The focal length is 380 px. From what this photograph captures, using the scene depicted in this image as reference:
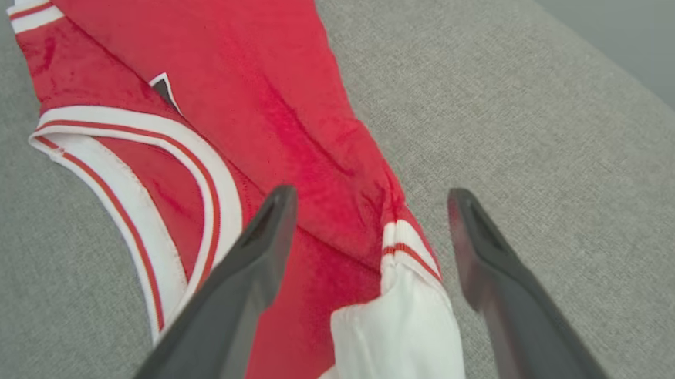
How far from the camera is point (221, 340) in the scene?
0.07 meters

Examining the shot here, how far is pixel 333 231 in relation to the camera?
191 millimetres

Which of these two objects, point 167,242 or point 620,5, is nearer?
point 167,242

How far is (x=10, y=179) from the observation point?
226mm

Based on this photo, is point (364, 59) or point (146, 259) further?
point (364, 59)

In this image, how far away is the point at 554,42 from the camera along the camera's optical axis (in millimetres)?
279

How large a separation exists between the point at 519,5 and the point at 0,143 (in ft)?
1.26

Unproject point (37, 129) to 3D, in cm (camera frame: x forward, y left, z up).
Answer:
(22.8, 17.9, 3.6)

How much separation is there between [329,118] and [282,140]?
28mm

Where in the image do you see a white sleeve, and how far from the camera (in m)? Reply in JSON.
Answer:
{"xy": [397, 349], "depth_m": 0.148}

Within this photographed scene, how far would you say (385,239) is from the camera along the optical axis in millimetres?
157

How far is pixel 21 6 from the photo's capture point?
0.23 meters

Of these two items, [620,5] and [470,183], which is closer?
[470,183]

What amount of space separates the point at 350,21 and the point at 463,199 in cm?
21.0

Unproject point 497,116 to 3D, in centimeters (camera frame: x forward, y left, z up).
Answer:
(23.9, -10.5, 4.7)

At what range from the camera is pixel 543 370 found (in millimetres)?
60

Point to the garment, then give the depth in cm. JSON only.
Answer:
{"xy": [212, 25], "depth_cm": 23.1}

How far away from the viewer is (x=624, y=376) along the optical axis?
18.4cm

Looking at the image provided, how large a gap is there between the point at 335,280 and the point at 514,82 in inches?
7.20
